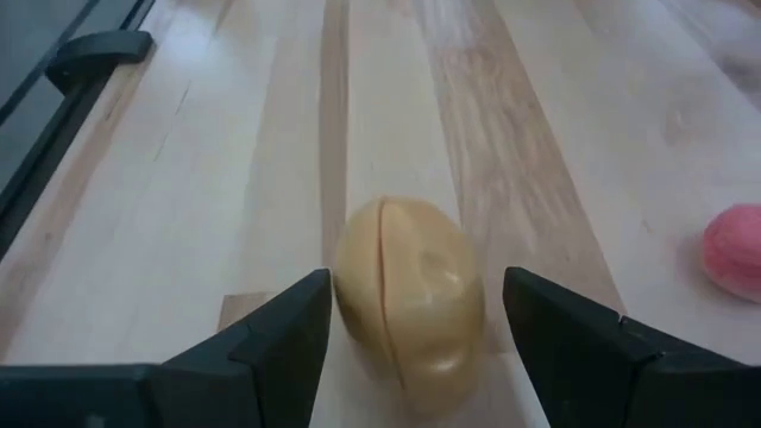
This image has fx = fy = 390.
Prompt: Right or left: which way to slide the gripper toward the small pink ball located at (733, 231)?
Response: right

